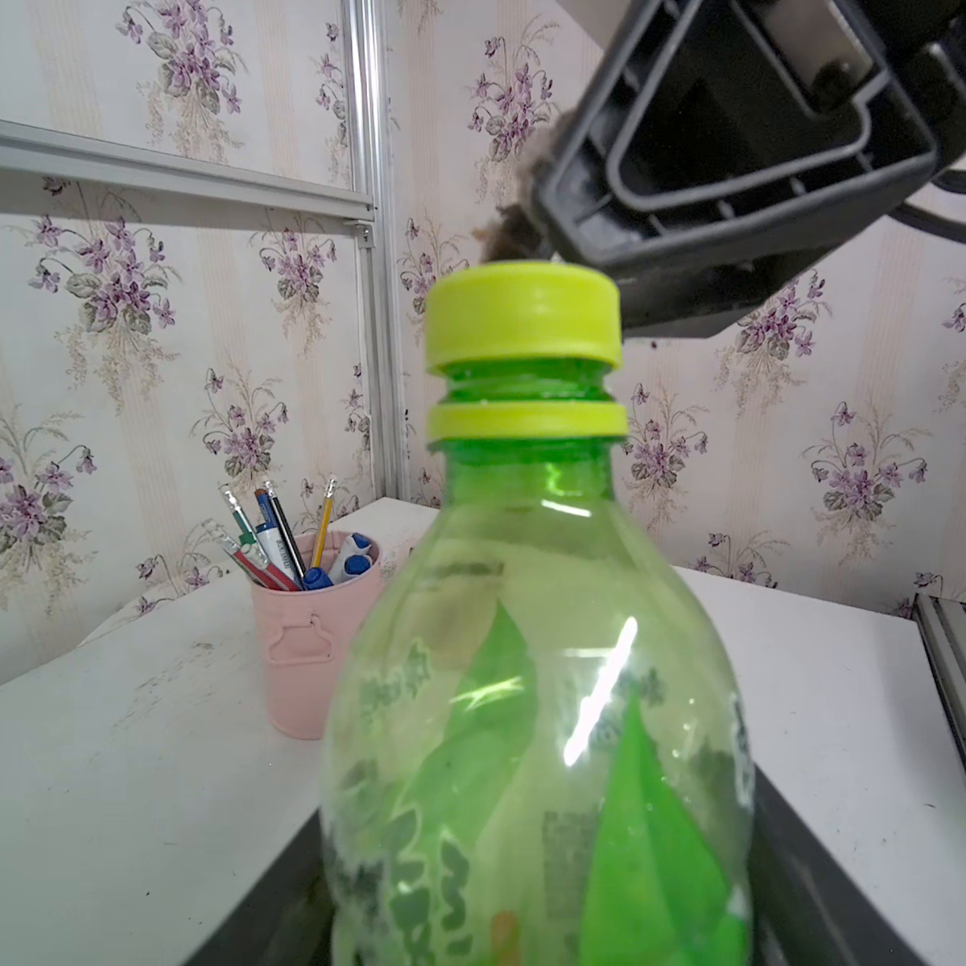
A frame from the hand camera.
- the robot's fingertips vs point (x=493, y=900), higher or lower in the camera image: Higher.
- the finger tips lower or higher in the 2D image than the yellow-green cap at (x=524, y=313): Lower.
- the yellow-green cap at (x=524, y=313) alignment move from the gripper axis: Left 0.004m, up 0.074m.
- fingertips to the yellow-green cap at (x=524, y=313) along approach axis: 0.012m.
